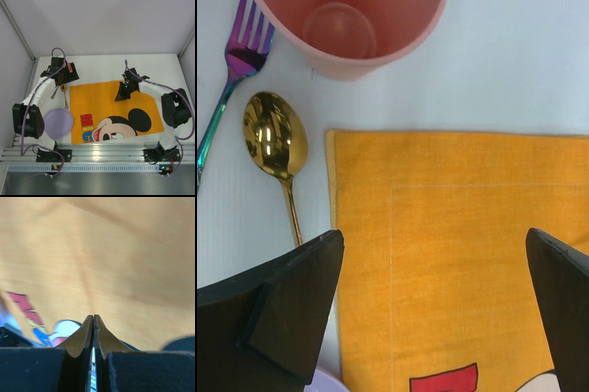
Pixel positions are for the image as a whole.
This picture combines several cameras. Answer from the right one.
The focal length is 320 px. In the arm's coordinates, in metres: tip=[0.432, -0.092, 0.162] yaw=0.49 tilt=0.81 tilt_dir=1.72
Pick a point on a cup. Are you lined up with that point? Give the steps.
Cup: pixel (350, 29)
Going straight down, the gripper lands at: (383, 200)
Offset right in the picture ≈ -0.025 m
Offset up in the picture ≈ 0.139 m
Picture right, in the arm's axes = (cos(yaw), sin(yaw)) = (cos(0.49), sin(0.49)) = (0.882, 0.471)
Picture up, in the arm's axes = (-sin(yaw), cos(yaw)) = (-0.471, 0.882)
Move = offset right × picture right + offset up × picture up = -0.025 × (0.882, 0.471) + 0.139 × (-0.471, 0.882) = (-0.088, 0.111) m
New position = tip + move = (0.432, -0.092) + (-0.088, 0.111) = (0.344, 0.019) m
Distance to move = √((-0.088)² + 0.111²) = 0.142 m
Lined up (within 0.02 m)? 0.142 ≥ 0.02, so no
